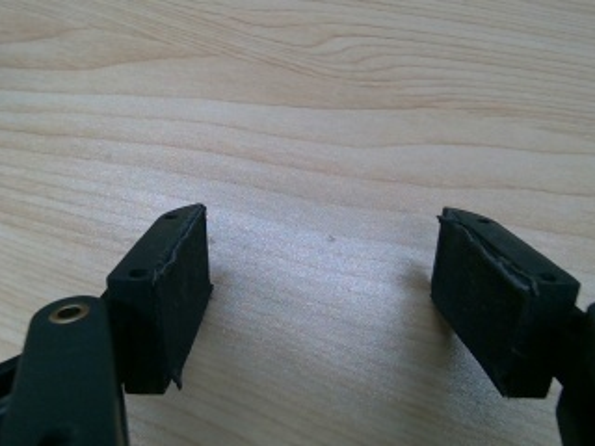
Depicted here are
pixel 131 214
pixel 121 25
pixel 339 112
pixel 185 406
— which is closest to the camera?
pixel 185 406

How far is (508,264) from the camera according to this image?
0.07 meters

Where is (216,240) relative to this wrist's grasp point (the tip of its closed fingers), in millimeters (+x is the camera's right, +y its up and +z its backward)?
(-29, 1, -1)

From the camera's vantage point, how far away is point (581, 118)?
139 mm

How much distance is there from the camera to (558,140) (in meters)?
0.13

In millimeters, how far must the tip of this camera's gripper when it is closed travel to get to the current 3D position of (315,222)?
8

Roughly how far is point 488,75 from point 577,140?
3.8cm

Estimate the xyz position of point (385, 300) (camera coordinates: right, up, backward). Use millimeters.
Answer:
(23, -20, -106)

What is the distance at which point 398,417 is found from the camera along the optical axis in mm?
92

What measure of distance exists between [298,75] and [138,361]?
0.371 feet

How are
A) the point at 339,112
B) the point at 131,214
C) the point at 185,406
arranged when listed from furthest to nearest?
the point at 339,112 → the point at 131,214 → the point at 185,406

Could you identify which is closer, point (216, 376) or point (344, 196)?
point (216, 376)

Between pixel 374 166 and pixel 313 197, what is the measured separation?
0.89 inches

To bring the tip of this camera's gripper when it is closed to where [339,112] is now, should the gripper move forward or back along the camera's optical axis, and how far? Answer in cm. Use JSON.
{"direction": "forward", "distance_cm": 2.5}

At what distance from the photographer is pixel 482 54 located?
0.503 ft

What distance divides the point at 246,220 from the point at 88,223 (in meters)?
0.04

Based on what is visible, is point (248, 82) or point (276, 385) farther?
point (248, 82)

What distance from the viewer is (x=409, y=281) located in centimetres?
10.9

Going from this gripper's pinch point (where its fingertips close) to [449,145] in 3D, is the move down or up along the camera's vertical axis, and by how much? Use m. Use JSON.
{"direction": "up", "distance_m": 0.031}

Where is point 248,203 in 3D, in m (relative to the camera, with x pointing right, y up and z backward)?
(-0.015, 0.006, -0.119)

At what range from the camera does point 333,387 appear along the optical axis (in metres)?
0.10

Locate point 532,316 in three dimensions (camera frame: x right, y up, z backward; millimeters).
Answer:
(36, -15, -63)

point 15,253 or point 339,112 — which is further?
point 339,112

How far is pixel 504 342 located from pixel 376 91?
100mm

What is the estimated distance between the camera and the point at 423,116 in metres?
0.14

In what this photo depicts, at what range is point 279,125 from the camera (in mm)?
134

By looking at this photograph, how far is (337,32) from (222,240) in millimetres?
98
